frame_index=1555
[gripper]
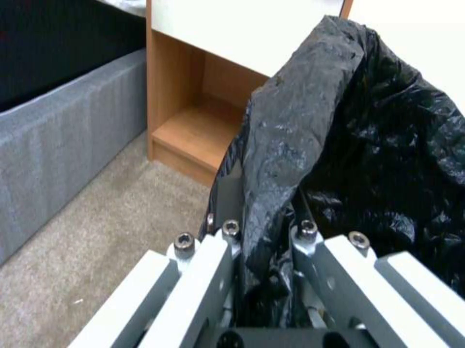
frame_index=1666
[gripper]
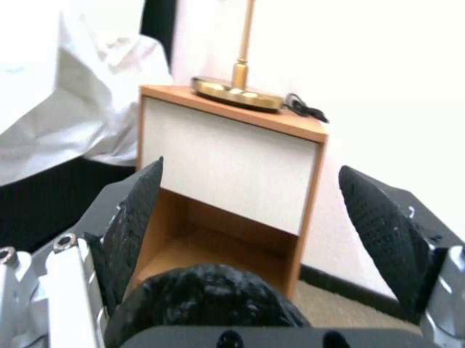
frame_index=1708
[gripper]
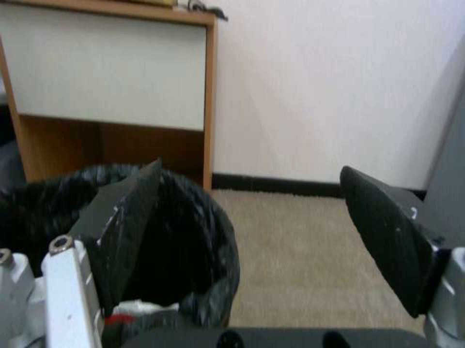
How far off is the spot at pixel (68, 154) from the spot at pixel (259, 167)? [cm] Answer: ~59.0 cm.
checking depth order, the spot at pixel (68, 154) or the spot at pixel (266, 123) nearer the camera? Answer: The spot at pixel (68, 154).
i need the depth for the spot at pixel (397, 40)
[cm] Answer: ~75.2 cm.
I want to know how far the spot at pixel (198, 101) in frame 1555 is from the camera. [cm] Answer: ~79.7 cm.
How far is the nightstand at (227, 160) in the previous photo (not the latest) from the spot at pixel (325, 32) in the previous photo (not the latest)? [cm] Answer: ~46.2 cm.
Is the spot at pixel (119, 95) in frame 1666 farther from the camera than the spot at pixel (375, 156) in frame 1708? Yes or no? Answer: No.
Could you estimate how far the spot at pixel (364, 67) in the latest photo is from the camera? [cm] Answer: ~77.4 cm.
